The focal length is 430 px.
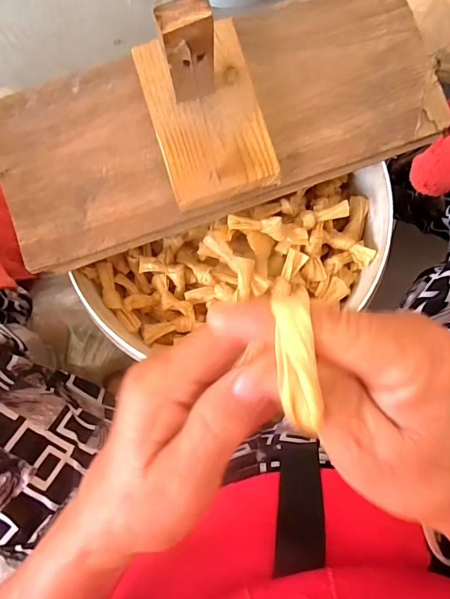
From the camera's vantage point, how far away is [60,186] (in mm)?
384

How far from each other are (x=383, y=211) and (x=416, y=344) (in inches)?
11.02

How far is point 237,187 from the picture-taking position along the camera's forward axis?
35.6 cm

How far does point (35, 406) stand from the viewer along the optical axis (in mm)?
382

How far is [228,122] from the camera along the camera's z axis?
1.174 ft

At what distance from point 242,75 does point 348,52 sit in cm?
9.9

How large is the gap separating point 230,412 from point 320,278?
281mm

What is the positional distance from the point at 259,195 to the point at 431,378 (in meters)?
0.263

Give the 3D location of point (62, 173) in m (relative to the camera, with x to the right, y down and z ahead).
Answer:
(-0.144, -0.111, 0.384)

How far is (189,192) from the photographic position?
14.01 inches

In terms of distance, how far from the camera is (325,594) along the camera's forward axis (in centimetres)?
23.0

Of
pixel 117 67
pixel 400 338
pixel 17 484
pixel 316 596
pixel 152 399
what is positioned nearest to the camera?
pixel 400 338

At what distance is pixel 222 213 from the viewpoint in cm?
38.4

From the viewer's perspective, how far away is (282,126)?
37.3cm

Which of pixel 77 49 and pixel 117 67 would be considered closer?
pixel 117 67

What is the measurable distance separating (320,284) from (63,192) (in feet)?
0.835

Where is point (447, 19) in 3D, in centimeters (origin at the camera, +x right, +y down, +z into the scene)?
(30.8, -38.7, 59.7)

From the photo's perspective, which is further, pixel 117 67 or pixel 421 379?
pixel 117 67

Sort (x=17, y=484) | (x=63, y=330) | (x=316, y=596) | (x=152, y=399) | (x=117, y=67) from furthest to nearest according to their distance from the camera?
(x=63, y=330)
(x=117, y=67)
(x=17, y=484)
(x=316, y=596)
(x=152, y=399)

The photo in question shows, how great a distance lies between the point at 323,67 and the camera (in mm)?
379

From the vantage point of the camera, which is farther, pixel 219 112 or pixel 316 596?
pixel 219 112

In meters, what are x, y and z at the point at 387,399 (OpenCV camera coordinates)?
(0.058, 0.036, 0.151)

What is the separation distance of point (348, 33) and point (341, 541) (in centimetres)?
40.6
